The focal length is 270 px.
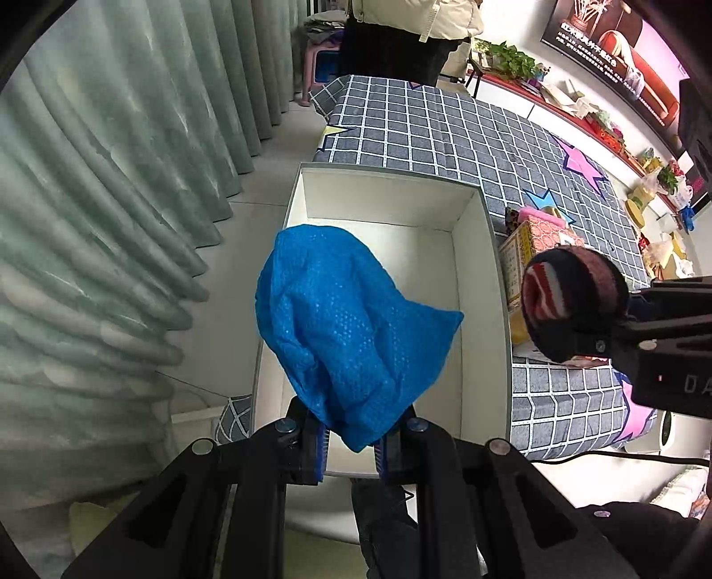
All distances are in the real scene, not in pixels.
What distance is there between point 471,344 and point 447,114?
498 millimetres

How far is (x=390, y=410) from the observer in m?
0.073

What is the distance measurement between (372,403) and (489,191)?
0.452 meters

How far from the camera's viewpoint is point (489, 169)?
409 mm

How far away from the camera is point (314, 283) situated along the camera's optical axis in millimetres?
76

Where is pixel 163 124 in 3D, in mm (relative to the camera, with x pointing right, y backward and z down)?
(-503, -490, -485)

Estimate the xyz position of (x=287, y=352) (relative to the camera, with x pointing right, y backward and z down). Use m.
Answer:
(-0.017, -0.074, 0.013)

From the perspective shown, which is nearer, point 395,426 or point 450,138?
point 395,426

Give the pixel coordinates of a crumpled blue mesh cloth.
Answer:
[347, 329]

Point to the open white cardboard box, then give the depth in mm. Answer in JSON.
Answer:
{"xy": [478, 285], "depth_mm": 268}

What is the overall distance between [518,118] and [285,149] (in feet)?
3.354

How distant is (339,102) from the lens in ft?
1.472

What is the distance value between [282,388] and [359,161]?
0.345 m

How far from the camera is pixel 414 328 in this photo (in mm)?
84

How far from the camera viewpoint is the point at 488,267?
24.6 cm

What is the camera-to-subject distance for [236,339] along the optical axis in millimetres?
851

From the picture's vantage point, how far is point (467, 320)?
0.288 metres

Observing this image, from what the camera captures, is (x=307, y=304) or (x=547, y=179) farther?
(x=547, y=179)

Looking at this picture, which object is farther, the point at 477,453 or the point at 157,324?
the point at 157,324
